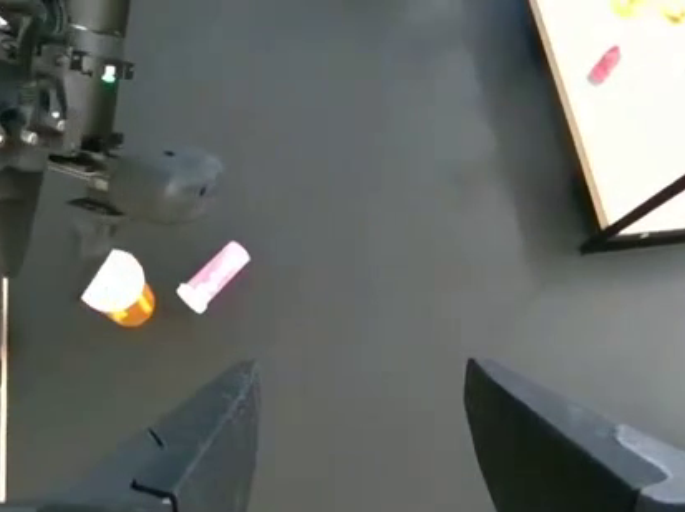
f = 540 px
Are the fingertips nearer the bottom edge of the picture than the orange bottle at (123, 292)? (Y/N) Y
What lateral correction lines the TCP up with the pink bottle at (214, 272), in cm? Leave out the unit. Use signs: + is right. -10.1
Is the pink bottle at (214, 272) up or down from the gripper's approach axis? down
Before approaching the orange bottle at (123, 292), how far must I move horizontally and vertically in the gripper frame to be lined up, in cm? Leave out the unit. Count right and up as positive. (-15.5, -7.9)
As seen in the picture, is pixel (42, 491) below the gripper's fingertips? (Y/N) Y
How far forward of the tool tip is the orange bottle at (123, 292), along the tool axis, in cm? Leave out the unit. 26.6
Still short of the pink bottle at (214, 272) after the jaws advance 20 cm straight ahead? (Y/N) Y
